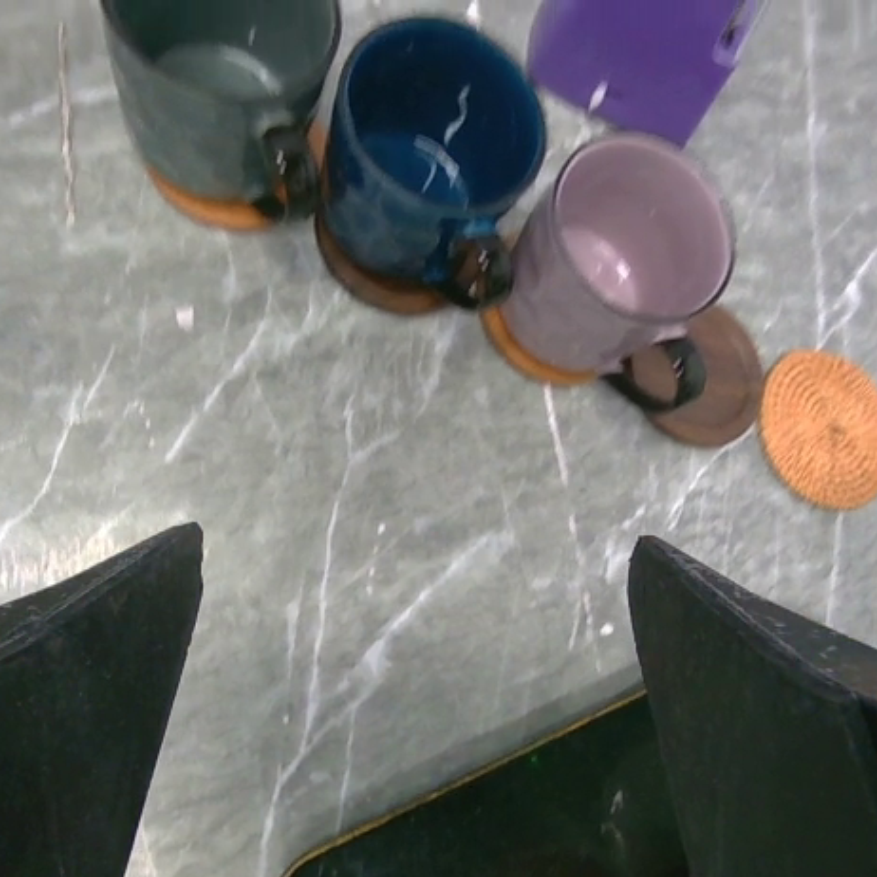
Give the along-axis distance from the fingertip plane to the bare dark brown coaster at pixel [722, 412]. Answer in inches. 8.2 inches
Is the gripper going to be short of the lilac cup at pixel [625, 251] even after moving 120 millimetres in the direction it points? yes
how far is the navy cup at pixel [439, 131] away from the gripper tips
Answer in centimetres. 28.3 centimetres
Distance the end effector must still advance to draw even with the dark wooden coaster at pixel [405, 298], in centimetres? 21.9 centimetres
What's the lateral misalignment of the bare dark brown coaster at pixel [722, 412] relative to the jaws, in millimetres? right by 161 millimetres
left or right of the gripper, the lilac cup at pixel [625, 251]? right
